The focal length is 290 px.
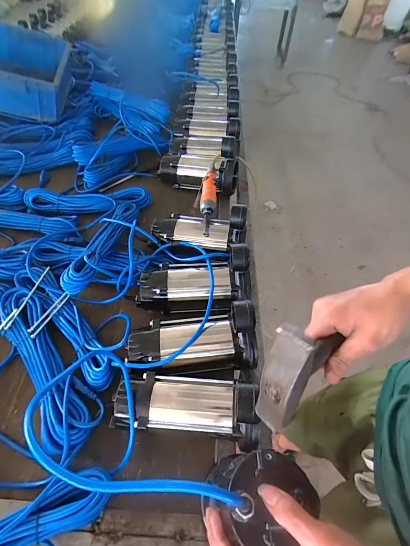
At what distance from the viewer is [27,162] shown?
0.940 metres

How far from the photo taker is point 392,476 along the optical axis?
1.237 feet

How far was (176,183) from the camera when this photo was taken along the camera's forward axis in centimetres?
91.2

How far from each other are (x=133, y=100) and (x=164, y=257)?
73.8 cm

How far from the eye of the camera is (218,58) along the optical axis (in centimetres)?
144.4

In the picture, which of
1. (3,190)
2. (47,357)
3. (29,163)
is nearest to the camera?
(47,357)

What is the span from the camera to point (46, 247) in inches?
28.25

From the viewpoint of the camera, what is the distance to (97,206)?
83.9 centimetres

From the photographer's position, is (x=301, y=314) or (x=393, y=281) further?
(x=301, y=314)

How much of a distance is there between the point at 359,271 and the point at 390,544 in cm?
162.6

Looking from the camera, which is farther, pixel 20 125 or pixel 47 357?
pixel 20 125

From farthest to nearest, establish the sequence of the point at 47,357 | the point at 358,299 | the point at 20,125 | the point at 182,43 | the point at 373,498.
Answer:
the point at 182,43 > the point at 20,125 > the point at 47,357 > the point at 373,498 > the point at 358,299

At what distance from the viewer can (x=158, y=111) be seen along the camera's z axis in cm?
106.7

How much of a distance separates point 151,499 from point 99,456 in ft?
0.358

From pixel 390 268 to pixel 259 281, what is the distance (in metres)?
0.856

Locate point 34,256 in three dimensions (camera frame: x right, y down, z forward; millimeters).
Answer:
(-412, -41, 703)

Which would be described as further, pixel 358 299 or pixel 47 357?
pixel 47 357

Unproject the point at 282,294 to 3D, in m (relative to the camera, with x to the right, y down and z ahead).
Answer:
(0.468, 0.127, 1.747)

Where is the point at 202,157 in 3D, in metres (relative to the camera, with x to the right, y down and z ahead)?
(-0.007, -0.360, 0.906)

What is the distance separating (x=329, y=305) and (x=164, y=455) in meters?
0.390

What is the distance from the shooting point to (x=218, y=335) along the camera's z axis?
1.794 feet

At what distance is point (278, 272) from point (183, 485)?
5.418 feet

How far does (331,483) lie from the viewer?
1.073 m
